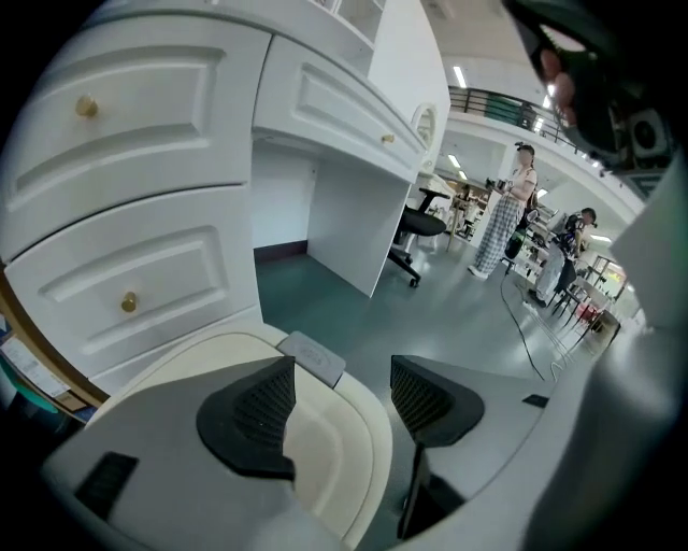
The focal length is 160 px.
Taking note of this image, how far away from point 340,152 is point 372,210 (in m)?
0.474

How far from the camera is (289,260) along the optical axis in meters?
1.093

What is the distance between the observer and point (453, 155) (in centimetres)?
376.7

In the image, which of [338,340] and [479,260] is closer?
[338,340]

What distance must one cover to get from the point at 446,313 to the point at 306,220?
1112mm

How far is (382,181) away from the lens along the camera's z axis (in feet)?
2.139

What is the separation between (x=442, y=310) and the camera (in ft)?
2.991

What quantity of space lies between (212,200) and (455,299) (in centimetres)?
134.1

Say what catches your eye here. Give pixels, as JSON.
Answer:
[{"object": "grey latch", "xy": [313, 356]}]

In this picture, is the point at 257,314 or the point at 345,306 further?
the point at 345,306

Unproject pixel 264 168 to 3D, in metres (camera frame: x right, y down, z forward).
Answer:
(-0.418, -0.563, 0.715)

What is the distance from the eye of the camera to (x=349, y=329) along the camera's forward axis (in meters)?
0.701

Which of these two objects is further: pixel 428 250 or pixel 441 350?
pixel 428 250

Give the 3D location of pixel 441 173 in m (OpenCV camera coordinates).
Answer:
(3.340, -3.493, 4.560)

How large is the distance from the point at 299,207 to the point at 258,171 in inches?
13.48

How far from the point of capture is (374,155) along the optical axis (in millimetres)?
345

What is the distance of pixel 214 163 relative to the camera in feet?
0.490

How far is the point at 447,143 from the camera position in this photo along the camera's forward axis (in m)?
3.537
